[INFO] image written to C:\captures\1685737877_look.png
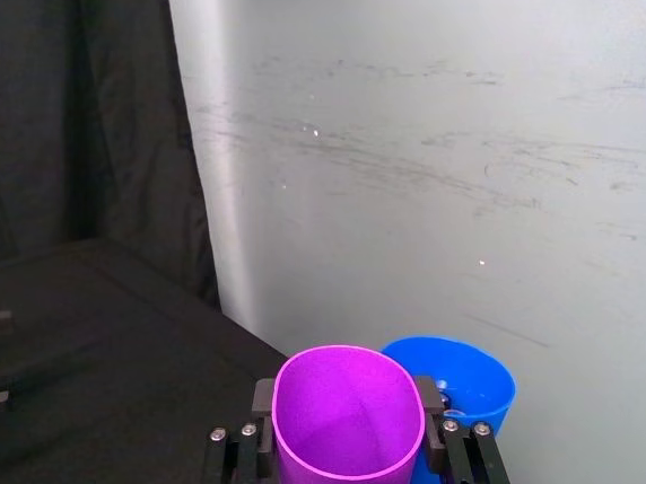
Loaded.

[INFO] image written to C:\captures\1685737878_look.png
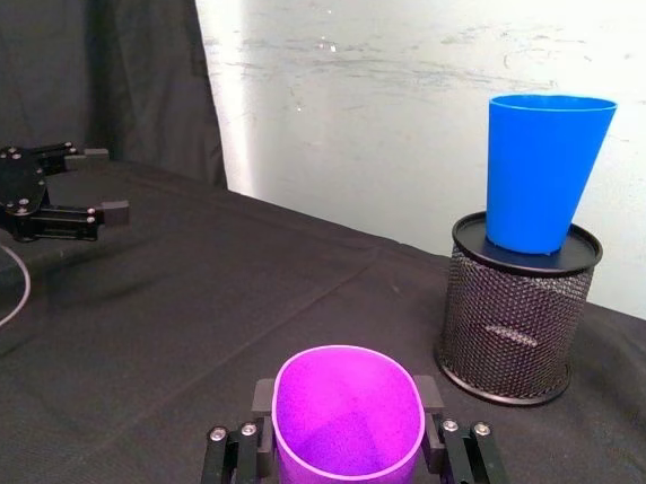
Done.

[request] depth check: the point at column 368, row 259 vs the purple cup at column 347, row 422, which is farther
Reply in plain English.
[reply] The point at column 368, row 259, by depth.
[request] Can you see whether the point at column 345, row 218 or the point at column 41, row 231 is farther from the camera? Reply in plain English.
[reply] The point at column 345, row 218, it's more distant.
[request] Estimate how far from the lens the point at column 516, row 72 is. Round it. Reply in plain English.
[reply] 25 inches.
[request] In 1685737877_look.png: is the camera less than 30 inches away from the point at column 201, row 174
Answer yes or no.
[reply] No
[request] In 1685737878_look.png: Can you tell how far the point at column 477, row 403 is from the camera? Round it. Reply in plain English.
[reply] The camera is 11 inches from the point at column 477, row 403.
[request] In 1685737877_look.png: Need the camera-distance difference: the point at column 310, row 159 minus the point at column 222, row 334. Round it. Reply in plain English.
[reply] Looks like 10 inches.
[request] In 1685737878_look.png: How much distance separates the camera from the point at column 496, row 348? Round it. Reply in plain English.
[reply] Maybe 10 inches.
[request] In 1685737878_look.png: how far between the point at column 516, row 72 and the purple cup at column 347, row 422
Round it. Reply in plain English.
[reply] I'd say 24 inches.
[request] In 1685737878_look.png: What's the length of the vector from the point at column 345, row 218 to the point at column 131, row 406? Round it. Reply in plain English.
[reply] About 27 inches apart.
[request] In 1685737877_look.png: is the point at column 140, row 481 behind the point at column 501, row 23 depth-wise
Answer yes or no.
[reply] No
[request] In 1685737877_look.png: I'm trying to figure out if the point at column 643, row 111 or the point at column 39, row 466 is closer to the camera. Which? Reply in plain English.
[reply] It's the point at column 39, row 466.
